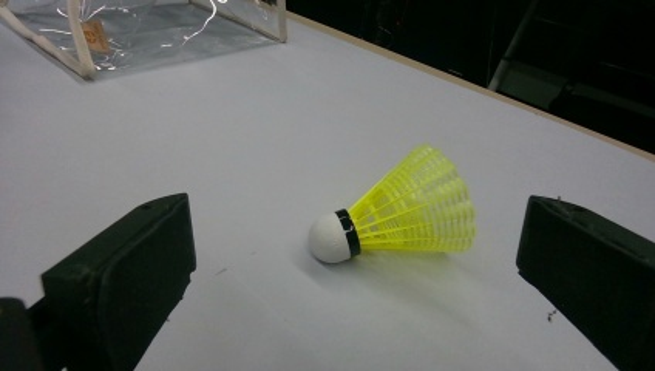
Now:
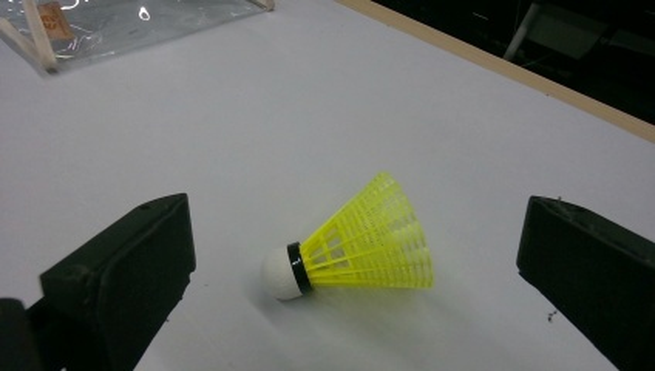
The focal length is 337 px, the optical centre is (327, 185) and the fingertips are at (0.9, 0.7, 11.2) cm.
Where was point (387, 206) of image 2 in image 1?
[430, 167]
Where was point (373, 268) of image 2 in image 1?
[419, 223]
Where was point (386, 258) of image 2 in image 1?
[432, 213]
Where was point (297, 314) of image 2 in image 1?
[342, 278]
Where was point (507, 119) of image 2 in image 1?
[507, 131]
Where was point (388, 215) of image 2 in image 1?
[431, 174]
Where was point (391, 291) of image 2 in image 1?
[428, 257]
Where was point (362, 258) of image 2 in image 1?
[409, 215]
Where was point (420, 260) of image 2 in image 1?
[464, 213]
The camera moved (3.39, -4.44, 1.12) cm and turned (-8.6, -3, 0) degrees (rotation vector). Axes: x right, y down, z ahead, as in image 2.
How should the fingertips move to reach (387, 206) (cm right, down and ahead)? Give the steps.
Same point in image 1: (430, 167)
Lens distortion: small
Without the rotation = (430, 167) rotated by (8.6, 3, 0) degrees = (452, 115)
Parallax in y = 115 − 206 = -91 px
Pixels from centre = 115 − 185 = -70 px
Depth = (focal length × move down − pixels from centre × move ahead) / parallax = (337 × (-4.44) − (-70) × 1.12) / (-91) = (-1496.28 − (-78.4)) / (-91) = -1417.88 / (-91) = 15.6 cm
Right of the camera = (x − centre x) × depth / focal length = (387 − 327) × 15.6 / 337 = 2.8 cm
Down from the camera = (y − centre y) × depth / focal length = (206 − 185) × 15.6 / 337 = 1.0 cm
From the fingertips = (right, down, depth) − fingertips = (2.8, 1.0, 15.6) − (0.9, 0.7, 11.2) = (1.9, 0.3, 4.4) cm
Between the fingers? no
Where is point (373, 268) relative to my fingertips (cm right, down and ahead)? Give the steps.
Same point in image 1: (419, 223)
Lens distortion: small
Without the rotation = (419, 223) rotated by (8.6, 3, 0) degrees = (438, 172)
Parallax in y = 172 − 268 = -96 px
Pixels from centre = 172 − 185 = -13 px
Depth = (focal length × move down − pixels from centre × move ahead) / parallax = (337 × (-4.44) − (-13) × 1.12) / (-96) = (-1496.28 − (-14.56)) / (-96) = -1481.72 / (-96) = 15.4 cm
Right of the camera = (x − centre x) × depth / focal length = (373 − 327) × 15.4 / 337 = 2.1 cm
Down from the camera = (y − centre y) × depth / focal length = (268 − 185) × 15.4 / 337 = 3.8 cm
From the fingertips = (right, down, depth) − fingertips = (2.1, 3.8, 15.4) − (0.9, 0.7, 11.2) = (1.2, 3.1, 4.2) cm
Between the fingers? no
